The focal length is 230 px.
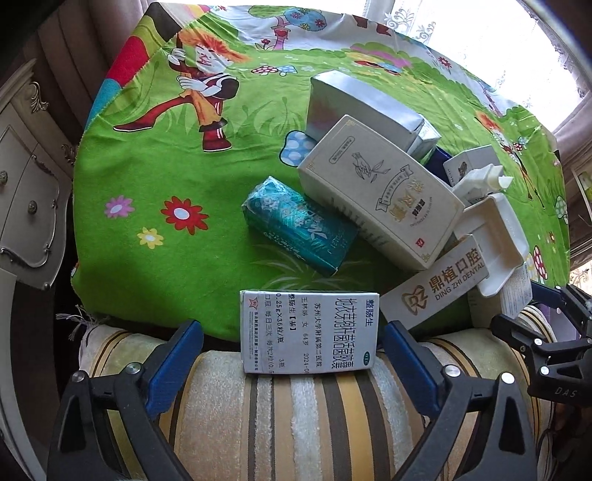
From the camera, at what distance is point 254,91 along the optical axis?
0.715ft

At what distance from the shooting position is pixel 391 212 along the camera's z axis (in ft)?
0.379

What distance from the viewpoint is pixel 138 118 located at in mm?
149

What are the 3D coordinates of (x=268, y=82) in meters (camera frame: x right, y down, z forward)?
(-0.030, -0.221, 0.228)

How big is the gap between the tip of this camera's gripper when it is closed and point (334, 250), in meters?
0.045

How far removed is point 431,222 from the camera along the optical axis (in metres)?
0.111

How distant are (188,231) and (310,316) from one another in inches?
4.02

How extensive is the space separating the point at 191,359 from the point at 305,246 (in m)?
0.087

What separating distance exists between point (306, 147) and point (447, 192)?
0.127 m

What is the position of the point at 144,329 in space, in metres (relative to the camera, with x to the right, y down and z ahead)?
(-0.106, 0.053, 0.133)

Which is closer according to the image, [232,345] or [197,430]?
[197,430]

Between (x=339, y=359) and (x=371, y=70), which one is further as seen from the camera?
(x=371, y=70)

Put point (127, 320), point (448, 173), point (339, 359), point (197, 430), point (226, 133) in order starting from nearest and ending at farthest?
point (197, 430)
point (339, 359)
point (127, 320)
point (448, 173)
point (226, 133)

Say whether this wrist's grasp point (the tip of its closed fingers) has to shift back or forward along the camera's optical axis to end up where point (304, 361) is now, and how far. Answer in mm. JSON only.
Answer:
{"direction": "back", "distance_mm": 30}

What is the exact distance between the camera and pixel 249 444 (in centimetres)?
6.9

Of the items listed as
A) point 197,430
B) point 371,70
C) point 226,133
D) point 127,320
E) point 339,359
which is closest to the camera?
point 197,430

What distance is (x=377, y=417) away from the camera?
80mm

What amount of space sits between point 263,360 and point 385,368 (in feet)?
0.225

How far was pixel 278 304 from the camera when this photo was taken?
102 millimetres

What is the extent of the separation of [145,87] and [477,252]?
0.329 m

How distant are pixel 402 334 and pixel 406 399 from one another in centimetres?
3.7

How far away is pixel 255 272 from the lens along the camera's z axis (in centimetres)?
14.9

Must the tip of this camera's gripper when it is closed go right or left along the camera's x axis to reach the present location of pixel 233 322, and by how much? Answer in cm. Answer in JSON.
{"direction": "left", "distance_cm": 3.7}

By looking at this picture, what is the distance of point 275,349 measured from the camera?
10.0 cm

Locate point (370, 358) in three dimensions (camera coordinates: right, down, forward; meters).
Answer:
(0.040, 0.053, 0.104)

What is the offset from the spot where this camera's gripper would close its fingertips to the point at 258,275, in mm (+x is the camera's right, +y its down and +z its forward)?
(-22, -22, 18)

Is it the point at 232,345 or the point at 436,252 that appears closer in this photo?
the point at 436,252
